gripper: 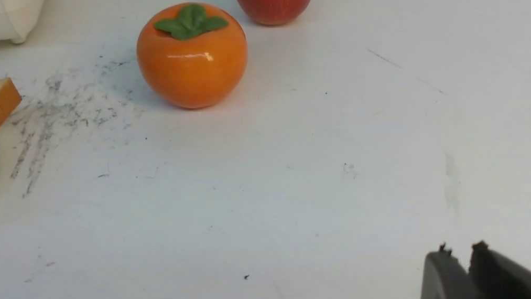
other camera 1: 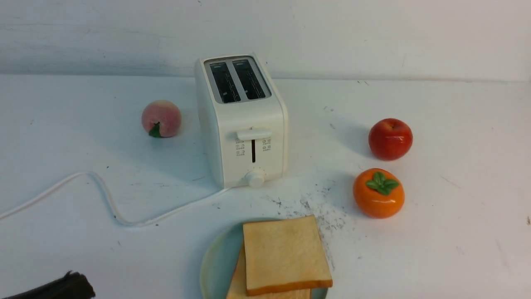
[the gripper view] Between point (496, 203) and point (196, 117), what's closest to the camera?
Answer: point (496, 203)
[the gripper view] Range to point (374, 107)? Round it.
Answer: 37 cm
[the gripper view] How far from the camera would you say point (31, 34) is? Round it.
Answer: 47 cm
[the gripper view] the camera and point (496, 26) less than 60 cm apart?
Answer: yes
